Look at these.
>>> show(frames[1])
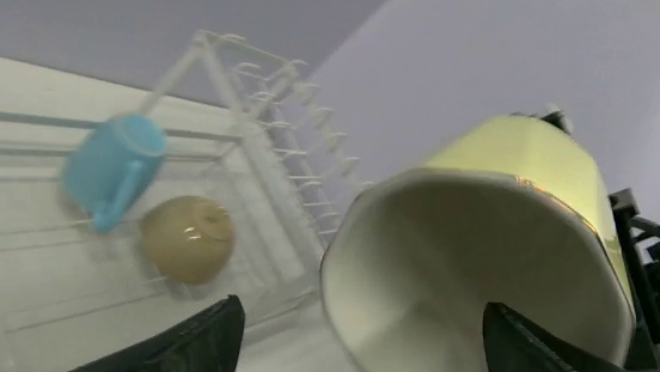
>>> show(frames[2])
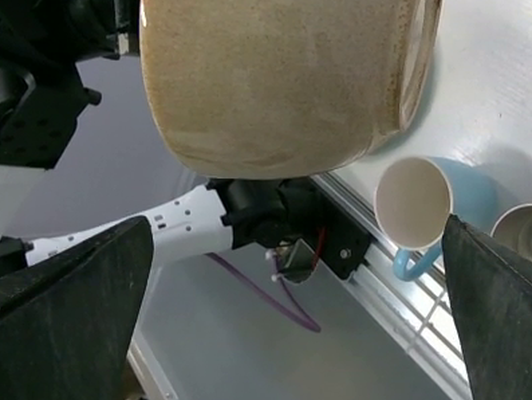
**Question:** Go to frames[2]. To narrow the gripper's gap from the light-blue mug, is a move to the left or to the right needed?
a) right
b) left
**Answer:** a) right

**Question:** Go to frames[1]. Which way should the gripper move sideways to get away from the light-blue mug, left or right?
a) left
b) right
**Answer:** b) right

